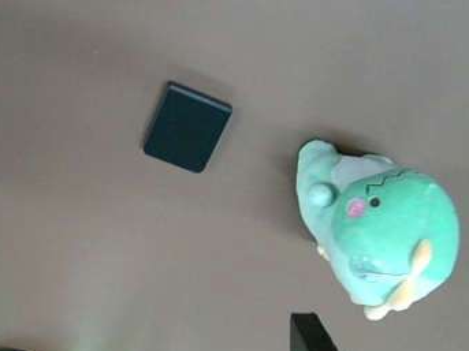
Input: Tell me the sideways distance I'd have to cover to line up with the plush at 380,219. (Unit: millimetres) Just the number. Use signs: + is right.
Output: +183
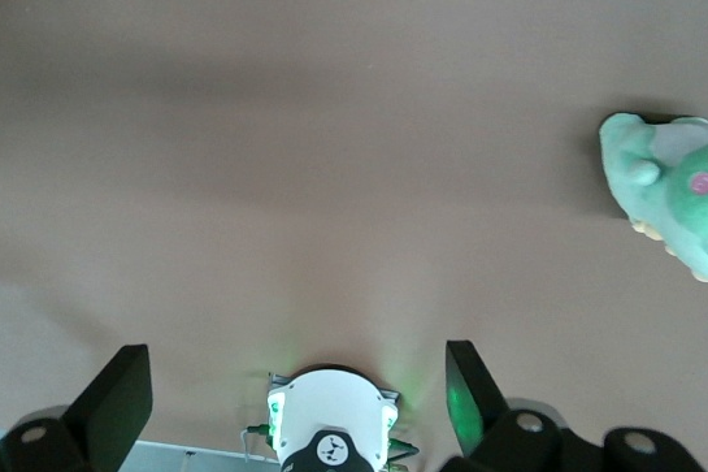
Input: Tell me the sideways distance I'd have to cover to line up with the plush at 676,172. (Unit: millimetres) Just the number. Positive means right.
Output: +291
